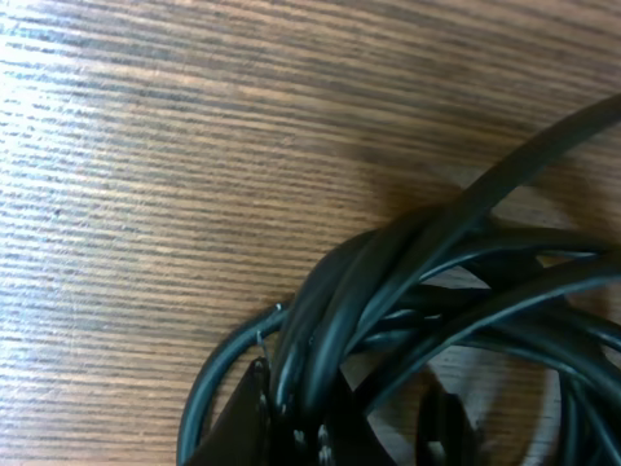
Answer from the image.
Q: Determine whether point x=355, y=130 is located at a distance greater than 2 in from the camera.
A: Yes.
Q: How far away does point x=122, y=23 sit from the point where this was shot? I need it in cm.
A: Somewhere near 7.7 cm.
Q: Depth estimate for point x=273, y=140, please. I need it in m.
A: Roughly 0.089 m from the viewpoint.
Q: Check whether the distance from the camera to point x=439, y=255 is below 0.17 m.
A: Yes.
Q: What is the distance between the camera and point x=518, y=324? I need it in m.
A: It's 0.096 m away.
